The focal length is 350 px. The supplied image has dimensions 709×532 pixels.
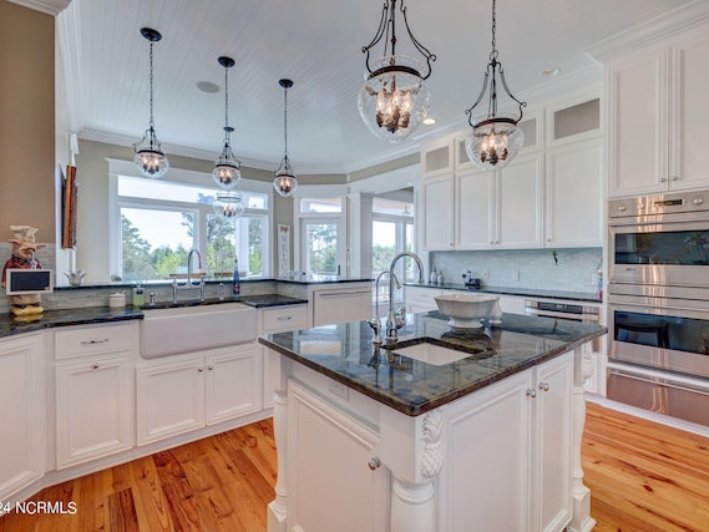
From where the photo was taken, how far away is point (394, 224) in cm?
714

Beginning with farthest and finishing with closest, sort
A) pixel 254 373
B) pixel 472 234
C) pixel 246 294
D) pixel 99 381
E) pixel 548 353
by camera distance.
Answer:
pixel 472 234
pixel 246 294
pixel 254 373
pixel 99 381
pixel 548 353

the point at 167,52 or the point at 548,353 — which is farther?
the point at 167,52

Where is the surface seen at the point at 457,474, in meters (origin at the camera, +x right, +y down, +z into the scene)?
(0.33, 0.65, 1.10)

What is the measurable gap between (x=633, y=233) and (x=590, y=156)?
2.79 ft

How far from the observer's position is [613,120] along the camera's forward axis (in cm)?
284

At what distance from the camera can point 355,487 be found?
3.93 feet

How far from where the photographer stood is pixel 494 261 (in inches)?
173

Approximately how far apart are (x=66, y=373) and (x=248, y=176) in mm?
4795

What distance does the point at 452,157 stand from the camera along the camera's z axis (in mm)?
4366

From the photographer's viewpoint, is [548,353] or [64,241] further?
[64,241]

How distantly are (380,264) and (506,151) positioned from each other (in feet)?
16.2

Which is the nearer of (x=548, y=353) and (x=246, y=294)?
(x=548, y=353)

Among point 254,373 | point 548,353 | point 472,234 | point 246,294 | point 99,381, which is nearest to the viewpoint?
point 548,353

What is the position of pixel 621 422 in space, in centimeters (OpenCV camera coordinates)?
(212, 125, 273)

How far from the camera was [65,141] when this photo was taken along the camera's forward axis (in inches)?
137

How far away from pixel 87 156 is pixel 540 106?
5.77 m

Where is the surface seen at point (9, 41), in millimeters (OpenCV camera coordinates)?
(-2215, -1442, 2325)

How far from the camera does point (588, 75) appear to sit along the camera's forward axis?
3.14m

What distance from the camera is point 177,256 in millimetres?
5781

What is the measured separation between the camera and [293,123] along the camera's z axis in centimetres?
462

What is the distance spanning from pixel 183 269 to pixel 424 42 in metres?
4.64

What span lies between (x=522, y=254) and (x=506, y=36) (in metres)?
2.30
